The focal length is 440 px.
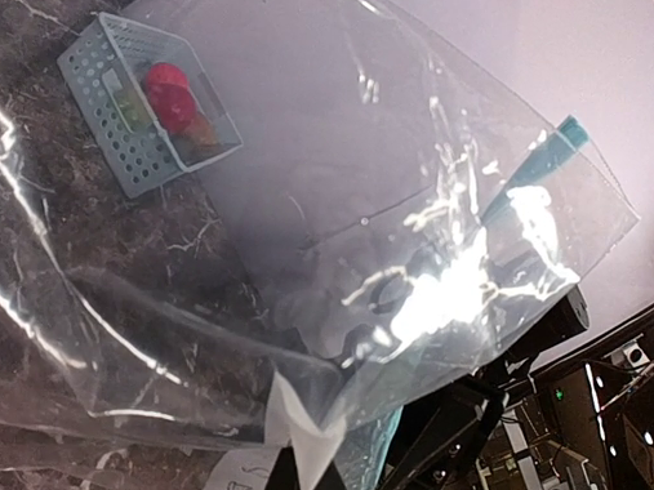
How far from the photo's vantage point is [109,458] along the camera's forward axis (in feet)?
0.896

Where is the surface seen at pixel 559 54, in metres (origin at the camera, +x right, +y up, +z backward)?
(0.418, 0.330, -0.662)

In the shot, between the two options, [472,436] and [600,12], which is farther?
[600,12]

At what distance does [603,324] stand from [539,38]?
541 mm

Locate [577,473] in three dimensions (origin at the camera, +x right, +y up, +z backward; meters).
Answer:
(0.430, -0.389, -0.604)

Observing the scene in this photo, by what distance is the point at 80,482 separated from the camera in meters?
0.238

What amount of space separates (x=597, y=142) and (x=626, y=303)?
0.312m

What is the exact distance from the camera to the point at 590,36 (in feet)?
2.124

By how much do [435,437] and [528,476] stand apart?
28.15 inches

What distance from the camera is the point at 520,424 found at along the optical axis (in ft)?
2.437

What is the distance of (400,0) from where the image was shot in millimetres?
678

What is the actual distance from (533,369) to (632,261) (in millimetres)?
282

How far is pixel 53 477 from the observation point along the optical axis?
22.0cm

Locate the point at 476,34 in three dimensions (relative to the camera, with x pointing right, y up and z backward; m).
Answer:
(0.263, 0.358, -0.674)

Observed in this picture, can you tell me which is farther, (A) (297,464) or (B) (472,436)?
(B) (472,436)

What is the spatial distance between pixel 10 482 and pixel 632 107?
0.971m

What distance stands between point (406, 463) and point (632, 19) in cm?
87.7

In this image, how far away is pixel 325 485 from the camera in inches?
2.91

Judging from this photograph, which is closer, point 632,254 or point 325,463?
point 325,463

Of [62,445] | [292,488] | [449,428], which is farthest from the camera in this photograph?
[62,445]

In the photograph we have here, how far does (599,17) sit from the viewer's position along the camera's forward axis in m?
0.638

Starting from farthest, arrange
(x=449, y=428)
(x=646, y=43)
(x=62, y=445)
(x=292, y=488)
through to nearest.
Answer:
(x=646, y=43), (x=62, y=445), (x=449, y=428), (x=292, y=488)

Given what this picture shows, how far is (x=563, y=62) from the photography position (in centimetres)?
66.4
